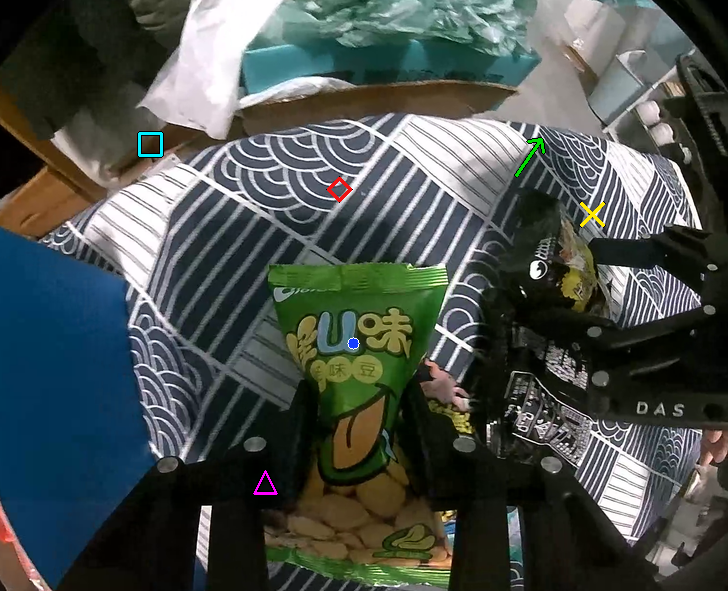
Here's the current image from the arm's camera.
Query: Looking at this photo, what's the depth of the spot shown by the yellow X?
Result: 0.182 m
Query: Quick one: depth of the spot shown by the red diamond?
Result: 0.148 m
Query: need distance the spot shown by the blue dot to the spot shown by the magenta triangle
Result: 0.054 m
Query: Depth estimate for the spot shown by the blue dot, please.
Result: 0.101 m
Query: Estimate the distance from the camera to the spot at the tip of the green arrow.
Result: 0.167 m
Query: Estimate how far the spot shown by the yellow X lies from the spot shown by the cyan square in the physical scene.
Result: 0.707 m
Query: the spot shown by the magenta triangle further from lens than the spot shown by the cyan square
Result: Nope
